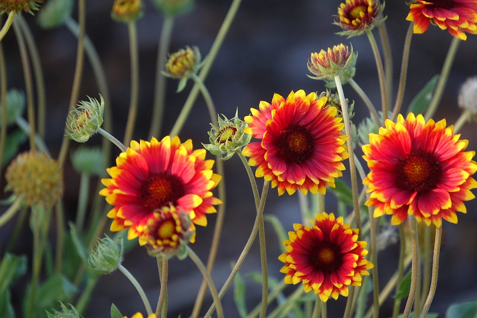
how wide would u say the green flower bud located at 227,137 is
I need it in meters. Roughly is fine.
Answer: 0.03 m
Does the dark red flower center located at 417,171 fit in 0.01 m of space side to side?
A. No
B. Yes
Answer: A. No
